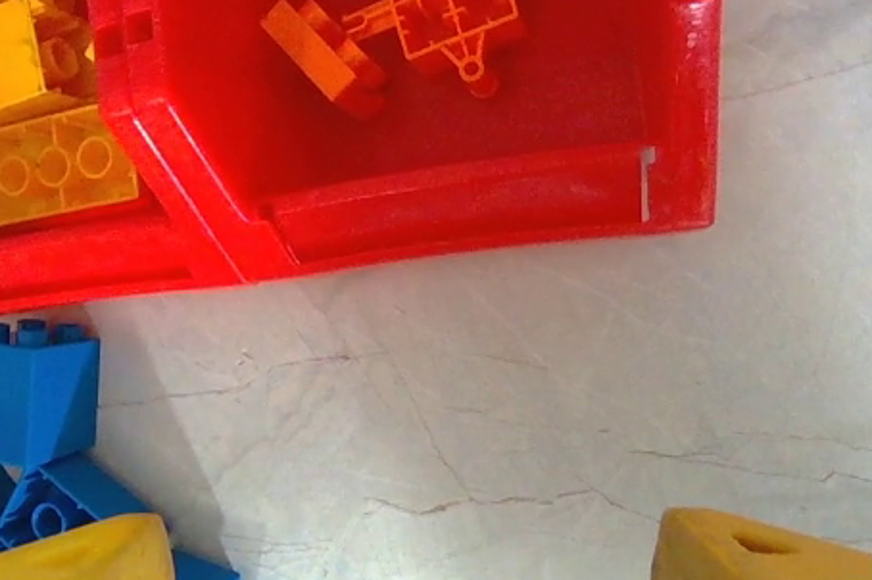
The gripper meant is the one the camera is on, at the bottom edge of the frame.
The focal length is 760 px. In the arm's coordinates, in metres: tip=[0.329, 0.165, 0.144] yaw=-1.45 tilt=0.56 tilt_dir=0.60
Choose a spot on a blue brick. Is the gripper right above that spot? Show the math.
Blue brick: pixel (25, 386)
Going straight down, the gripper lands at: (537, 404)
Gap right in the picture ~ -0.156 m
Gap up in the picture ~ 0.005 m
Picture right, in the arm's axes = (cos(yaw), sin(yaw)) = (cos(-1.45), sin(-1.45)) = (0.121, -0.993)
Picture up, in the arm's axes = (-sin(yaw), cos(yaw)) = (0.993, 0.121)
Move = gap right * picture right + gap up * picture up = -0.156 * (0.121, -0.993) + 0.005 * (0.993, 0.121) = (-0.014, 0.156) m
New position = tip + move = (0.329, 0.165) + (-0.014, 0.156) = (0.315, 0.321) m
Distance to move = sqrt((-0.014)**2 + 0.156**2) = 0.157 m
Lined up (within 0.02 m)? 0.157 >= 0.02, so no
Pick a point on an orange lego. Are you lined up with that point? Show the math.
Orange lego: pixel (306, 35)
Going straight down, the gripper lands at: (537, 404)
Gap right in the picture ~ -0.053 m
Gap up in the picture ~ 0.101 m
Picture right, in the arm's axes = (cos(yaw), sin(yaw)) = (cos(-1.45), sin(-1.45)) = (0.121, -0.993)
Picture up, in the arm's axes = (-sin(yaw), cos(yaw)) = (0.993, 0.121)
Move = gap right * picture right + gap up * picture up = -0.053 * (0.121, -0.993) + 0.101 * (0.993, 0.121) = (0.094, 0.065) m
New position = tip + move = (0.329, 0.165) + (0.094, 0.065) = (0.423, 0.230) m
Distance to move = sqrt(0.094**2 + 0.065**2) = 0.114 m
Lined up (within 0.02 m)? 0.114 >= 0.02, so no
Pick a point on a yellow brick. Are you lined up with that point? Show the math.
Yellow brick: pixel (58, 162)
Going straight down, the gripper lands at: (537, 404)
Gap right in the picture ~ -0.146 m
Gap up in the picture ~ 0.076 m
Picture right, in the arm's axes = (cos(yaw), sin(yaw)) = (cos(-1.45), sin(-1.45)) = (0.121, -0.993)
Picture up, in the arm's axes = (-sin(yaw), cos(yaw)) = (0.993, 0.121)
Move = gap right * picture right + gap up * picture up = -0.146 * (0.121, -0.993) + 0.076 * (0.993, 0.121) = (0.058, 0.154) m
New position = tip + move = (0.329, 0.165) + (0.058, 0.154) = (0.387, 0.319) m
Distance to move = sqrt(0.058**2 + 0.154**2) = 0.165 m
Lined up (within 0.02 m)? 0.165 >= 0.02, so no
